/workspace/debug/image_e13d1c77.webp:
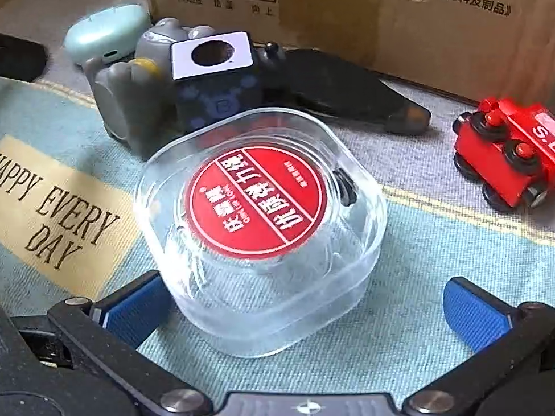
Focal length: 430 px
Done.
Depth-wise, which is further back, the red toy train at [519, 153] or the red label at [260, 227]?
The red toy train.
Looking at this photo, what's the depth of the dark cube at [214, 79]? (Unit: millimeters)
157 millimeters.
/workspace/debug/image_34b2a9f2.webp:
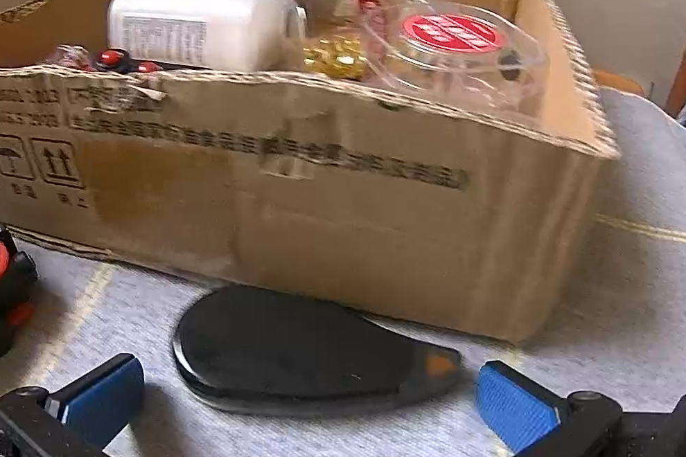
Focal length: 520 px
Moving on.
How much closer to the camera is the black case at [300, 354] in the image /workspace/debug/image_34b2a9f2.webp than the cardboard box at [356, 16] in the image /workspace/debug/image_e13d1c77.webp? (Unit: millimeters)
55 millimeters.
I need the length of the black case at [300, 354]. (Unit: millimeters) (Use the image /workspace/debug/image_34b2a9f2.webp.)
89 millimeters.
